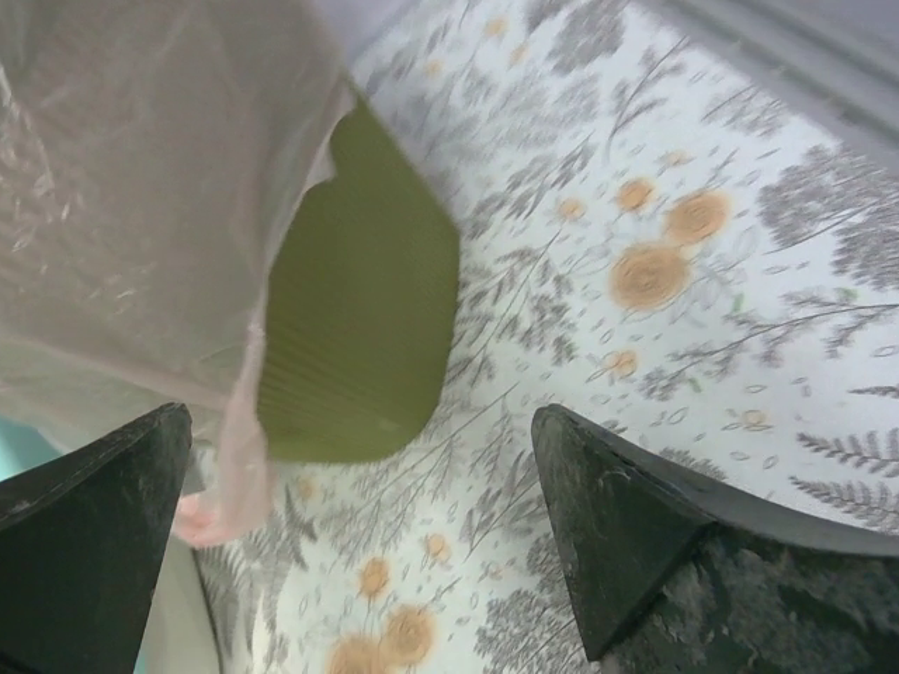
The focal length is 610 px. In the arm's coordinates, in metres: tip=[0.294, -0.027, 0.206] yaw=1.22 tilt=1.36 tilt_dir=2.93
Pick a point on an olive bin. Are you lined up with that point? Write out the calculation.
Olive bin: at (368, 311)
Where the gripper would land, going straight down: (591, 526)
Error right in the picture ≈ -0.072 m
Error up in the picture ≈ 0.103 m
Picture right, in the arm's axes = (cos(yaw), sin(yaw)) = (cos(1.22), sin(1.22)) = (0.344, 0.939)
Picture up, in the arm's axes = (-sin(yaw), cos(yaw)) = (-0.939, 0.344)
Move = error right · picture right + error up · picture up = -0.072 · (0.344, 0.939) + 0.103 · (-0.939, 0.344) = (-0.121, -0.032) m
Goal = tip + move = (0.294, -0.027) + (-0.121, -0.032) = (0.173, -0.059) m
Distance to move = √((-0.121)² + (-0.032)²) = 0.125 m
Lined up (within 0.02 m)? 0.125 ≥ 0.02, so no
